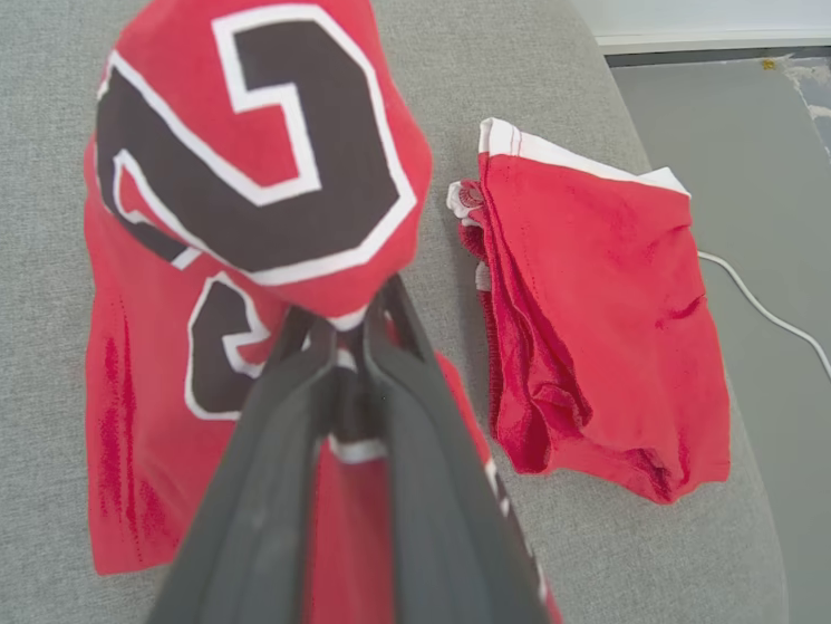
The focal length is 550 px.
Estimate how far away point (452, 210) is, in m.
0.281
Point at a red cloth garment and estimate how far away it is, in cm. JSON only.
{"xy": [609, 408], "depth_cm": 22.0}
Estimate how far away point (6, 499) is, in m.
0.219
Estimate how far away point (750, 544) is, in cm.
29.9
